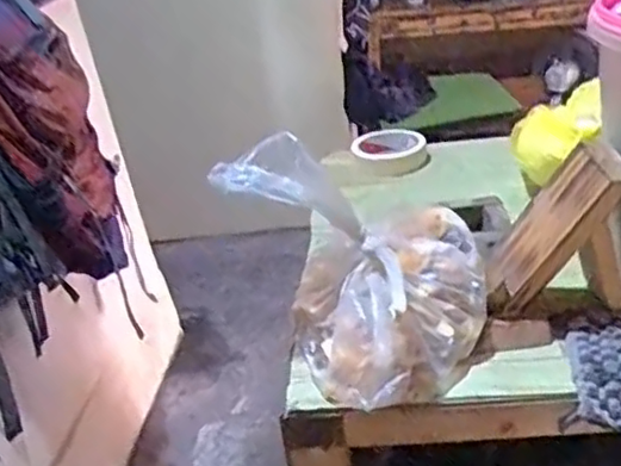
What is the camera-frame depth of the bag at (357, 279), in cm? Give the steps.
Edge pixels: (283, 132), (424, 403)
Actual size across the line of sight ≈ 25.4 cm
Apparent size = √((424 - 283)² + (403 - 132)²) = 305 px
Focal length ≈ 760 px
Depth = focal length × actual size / apparent size = 760 × 25.4 / 305 = 63.3 cm
